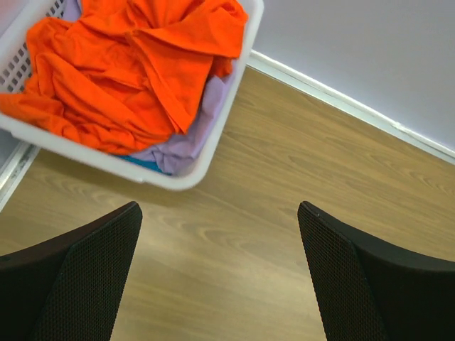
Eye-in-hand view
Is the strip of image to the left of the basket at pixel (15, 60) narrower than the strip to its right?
yes
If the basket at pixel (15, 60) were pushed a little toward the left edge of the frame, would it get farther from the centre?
yes
